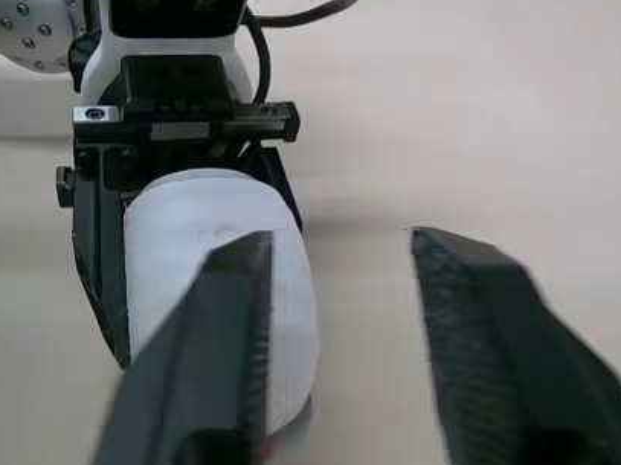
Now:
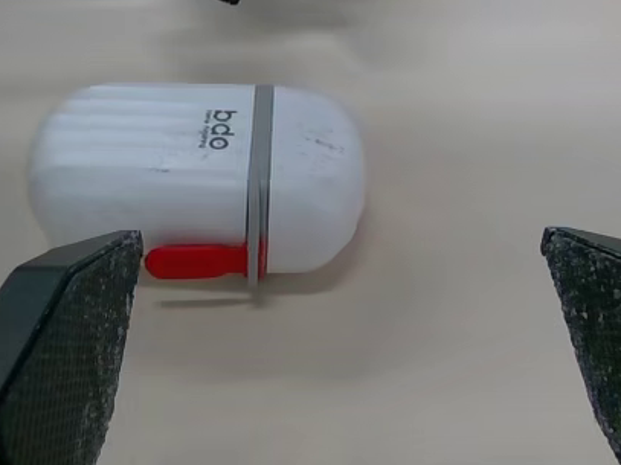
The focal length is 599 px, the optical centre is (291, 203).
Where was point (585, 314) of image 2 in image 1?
on the gripper
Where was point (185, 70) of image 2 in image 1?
hidden
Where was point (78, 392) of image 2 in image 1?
on the gripper
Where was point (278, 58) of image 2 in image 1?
hidden
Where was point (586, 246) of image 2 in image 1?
on the gripper
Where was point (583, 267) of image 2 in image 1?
on the gripper
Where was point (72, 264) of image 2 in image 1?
on the gripper
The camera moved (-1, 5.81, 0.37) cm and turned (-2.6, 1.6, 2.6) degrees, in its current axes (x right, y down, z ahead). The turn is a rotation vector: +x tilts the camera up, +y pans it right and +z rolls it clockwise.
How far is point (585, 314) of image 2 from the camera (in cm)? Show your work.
Match in image 1: it moves with the camera, so can't triangulate
Estimated depth: about 9.0 cm
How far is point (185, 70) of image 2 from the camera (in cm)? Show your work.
Match in image 1: hidden, so can't triangulate
Estimated depth: about 27.5 cm
